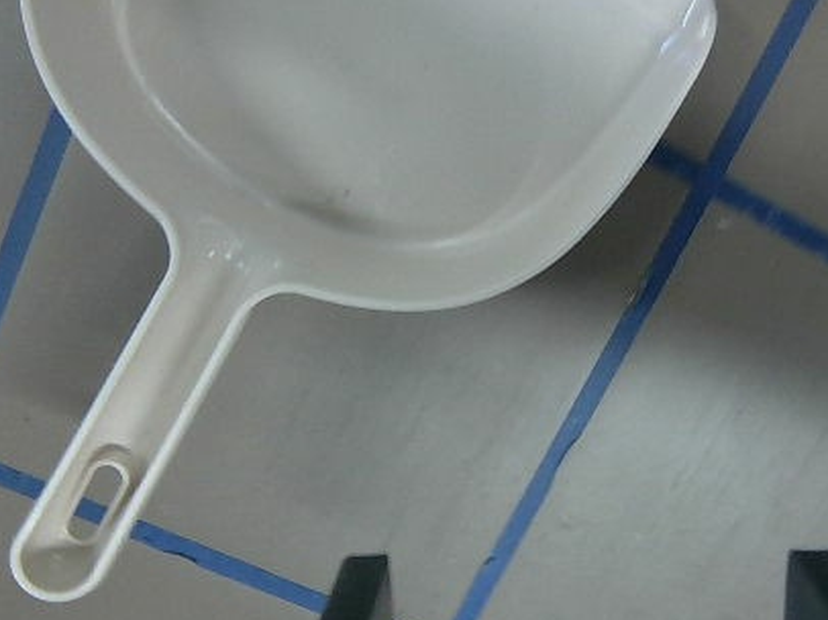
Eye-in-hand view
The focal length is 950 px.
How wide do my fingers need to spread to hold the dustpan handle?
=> About 2.9 centimeters.
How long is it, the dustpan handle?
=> About 13.3 centimeters.
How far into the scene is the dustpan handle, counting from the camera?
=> About 31.9 centimeters.
